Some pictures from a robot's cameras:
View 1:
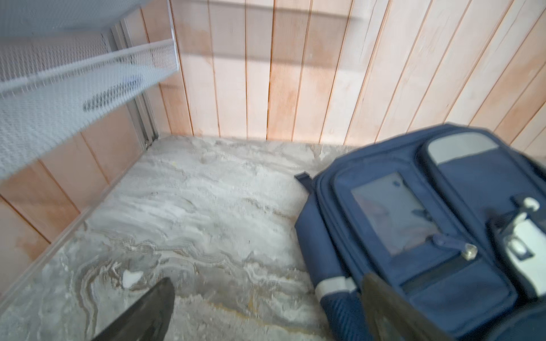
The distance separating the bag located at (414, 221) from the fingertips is 0.187 metres.
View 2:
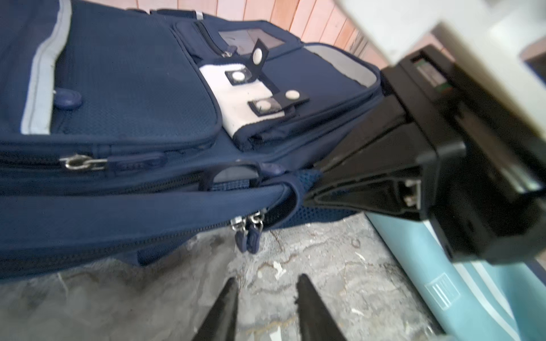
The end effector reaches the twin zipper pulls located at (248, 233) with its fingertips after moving 0.011 metres to the left, 0.001 metres up and 0.033 metres forward.
